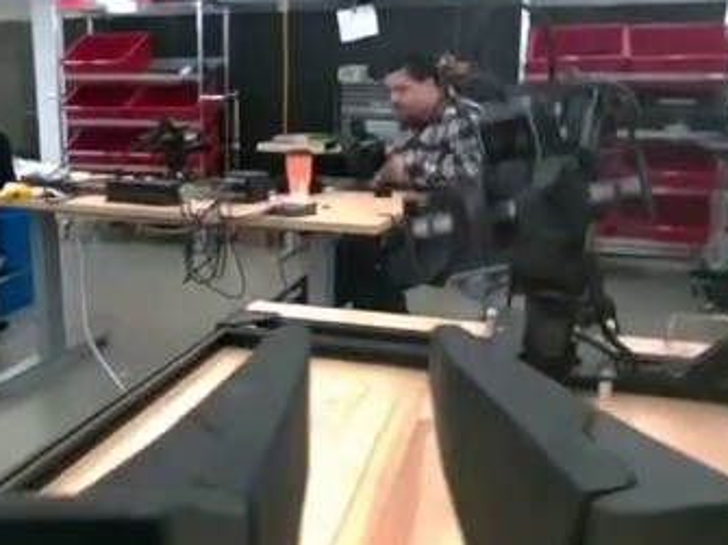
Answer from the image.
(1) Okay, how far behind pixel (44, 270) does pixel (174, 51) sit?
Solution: 2.11 m
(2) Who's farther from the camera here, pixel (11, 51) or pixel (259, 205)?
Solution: pixel (11, 51)
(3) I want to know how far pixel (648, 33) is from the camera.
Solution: 4.26 m
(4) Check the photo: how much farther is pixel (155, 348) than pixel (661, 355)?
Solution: 2.48 m
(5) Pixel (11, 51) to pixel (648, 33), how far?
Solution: 4.46 m
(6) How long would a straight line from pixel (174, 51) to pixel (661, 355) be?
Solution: 5.06 m
